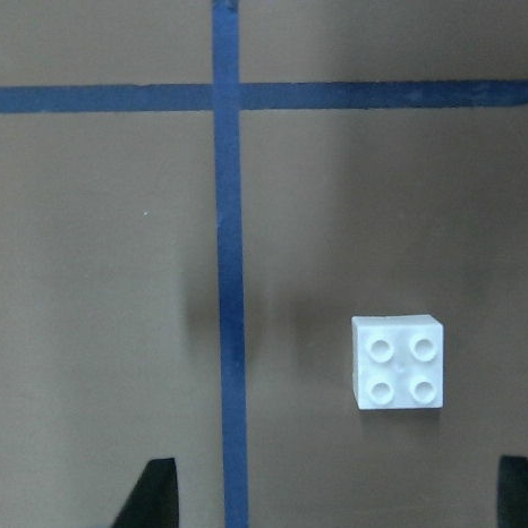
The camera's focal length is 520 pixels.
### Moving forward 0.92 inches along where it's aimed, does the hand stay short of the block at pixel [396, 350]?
Yes

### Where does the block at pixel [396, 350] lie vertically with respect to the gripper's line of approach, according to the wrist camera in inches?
The block at pixel [396, 350] is 1.0 inches up.

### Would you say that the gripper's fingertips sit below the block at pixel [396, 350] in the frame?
Yes.

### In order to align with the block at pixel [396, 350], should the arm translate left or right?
Right, that's it.

